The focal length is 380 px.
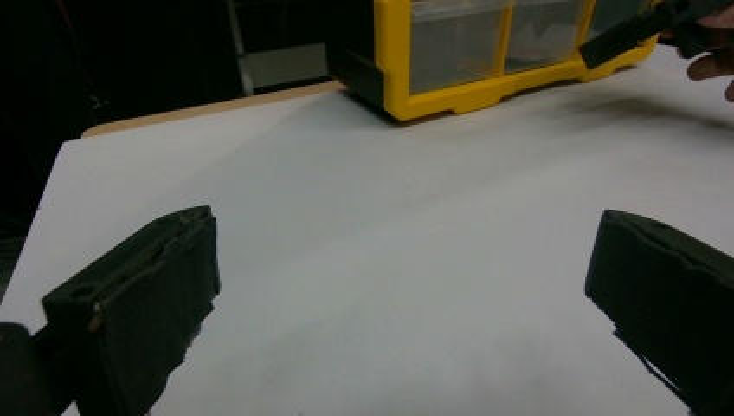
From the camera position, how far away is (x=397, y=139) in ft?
1.111

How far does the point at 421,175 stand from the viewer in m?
0.285

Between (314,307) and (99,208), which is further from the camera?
(99,208)

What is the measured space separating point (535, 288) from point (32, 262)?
0.285 m

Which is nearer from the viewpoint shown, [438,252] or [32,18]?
[438,252]

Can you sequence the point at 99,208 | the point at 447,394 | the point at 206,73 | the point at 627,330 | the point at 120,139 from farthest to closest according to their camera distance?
the point at 206,73 > the point at 120,139 > the point at 99,208 > the point at 447,394 > the point at 627,330

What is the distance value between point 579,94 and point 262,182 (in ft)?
1.172

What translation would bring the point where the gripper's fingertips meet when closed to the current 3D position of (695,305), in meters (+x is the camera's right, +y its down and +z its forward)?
(0.047, 0.015, -0.046)

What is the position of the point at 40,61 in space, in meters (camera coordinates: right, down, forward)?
(-0.812, -0.365, 0.928)

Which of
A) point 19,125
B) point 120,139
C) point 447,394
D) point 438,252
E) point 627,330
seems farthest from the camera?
point 19,125

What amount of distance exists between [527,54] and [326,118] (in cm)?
22.6

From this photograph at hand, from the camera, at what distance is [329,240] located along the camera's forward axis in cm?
22.8

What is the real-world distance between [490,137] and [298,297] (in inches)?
9.08

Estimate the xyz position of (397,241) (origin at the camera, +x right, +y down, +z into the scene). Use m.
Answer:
(0.018, 0.020, 0.224)

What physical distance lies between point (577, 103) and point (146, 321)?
1.451 feet

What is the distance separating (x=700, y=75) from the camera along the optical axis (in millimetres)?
348

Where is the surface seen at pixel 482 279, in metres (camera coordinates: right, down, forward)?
(0.060, 0.038, 0.197)

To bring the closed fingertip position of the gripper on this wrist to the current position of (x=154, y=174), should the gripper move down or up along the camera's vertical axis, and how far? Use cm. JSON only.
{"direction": "up", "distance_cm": 2.9}

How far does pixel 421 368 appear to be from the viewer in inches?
6.22

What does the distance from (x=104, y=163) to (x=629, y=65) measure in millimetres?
623

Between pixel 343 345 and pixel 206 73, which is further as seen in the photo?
pixel 206 73

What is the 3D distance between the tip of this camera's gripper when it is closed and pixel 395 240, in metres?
0.116

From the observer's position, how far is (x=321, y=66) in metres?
1.767

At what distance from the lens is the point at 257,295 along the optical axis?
19.3 centimetres

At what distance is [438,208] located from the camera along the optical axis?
25.0 centimetres

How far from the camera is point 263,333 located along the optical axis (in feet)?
0.572

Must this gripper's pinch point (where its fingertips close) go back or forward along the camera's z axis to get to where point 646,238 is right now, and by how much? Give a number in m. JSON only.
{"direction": "back", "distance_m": 0.036}
